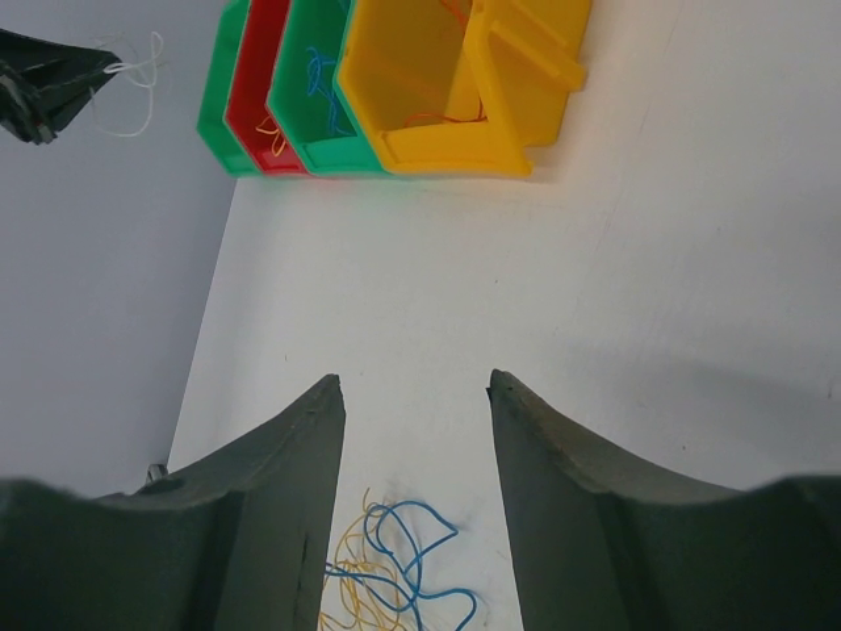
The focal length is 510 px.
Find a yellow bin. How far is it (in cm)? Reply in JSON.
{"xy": [454, 84], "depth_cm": 33.8}
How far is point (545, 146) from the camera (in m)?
0.273
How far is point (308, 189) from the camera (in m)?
0.511
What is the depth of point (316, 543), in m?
0.107
